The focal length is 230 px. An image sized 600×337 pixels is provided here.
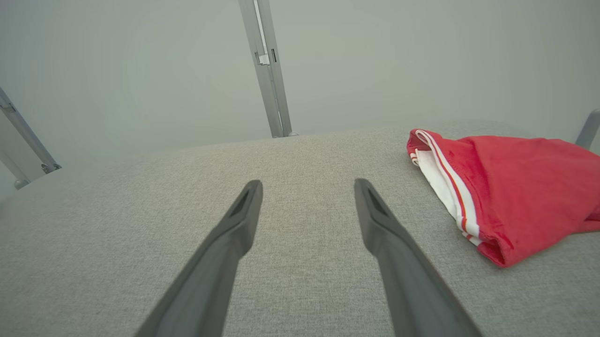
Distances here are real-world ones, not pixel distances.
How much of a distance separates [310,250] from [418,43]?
2.128 ft

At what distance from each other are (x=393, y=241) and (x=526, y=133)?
46.5cm

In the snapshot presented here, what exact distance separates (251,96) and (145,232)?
0.552 metres

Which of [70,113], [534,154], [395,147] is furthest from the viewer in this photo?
[70,113]

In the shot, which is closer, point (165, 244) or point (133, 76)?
point (165, 244)

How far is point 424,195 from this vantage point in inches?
10.30

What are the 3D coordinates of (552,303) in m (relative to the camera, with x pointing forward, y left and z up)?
(0.157, -0.184, -0.100)

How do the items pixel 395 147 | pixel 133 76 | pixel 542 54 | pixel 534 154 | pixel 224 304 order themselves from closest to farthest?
1. pixel 224 304
2. pixel 534 154
3. pixel 395 147
4. pixel 542 54
5. pixel 133 76

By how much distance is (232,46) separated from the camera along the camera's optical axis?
0.662 meters

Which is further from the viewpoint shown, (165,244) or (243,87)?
(243,87)

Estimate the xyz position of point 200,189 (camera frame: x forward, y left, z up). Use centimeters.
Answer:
(33.3, 14.2, -3.2)

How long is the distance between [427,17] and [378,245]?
715mm

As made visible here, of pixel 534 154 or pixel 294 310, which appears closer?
pixel 294 310

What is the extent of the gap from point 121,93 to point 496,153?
1003mm

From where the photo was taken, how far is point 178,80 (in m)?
0.728

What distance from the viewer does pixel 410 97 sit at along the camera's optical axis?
27.22 inches

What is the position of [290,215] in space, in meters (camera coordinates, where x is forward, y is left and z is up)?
(0.263, 0.010, -0.055)

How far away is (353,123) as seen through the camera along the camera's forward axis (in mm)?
757

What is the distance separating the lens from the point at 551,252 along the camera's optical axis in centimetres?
18.7

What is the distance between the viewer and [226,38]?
0.653 meters

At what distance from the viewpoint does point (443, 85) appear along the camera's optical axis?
664 mm

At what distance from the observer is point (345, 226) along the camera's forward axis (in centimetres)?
23.9

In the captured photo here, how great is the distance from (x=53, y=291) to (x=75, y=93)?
34.00 inches
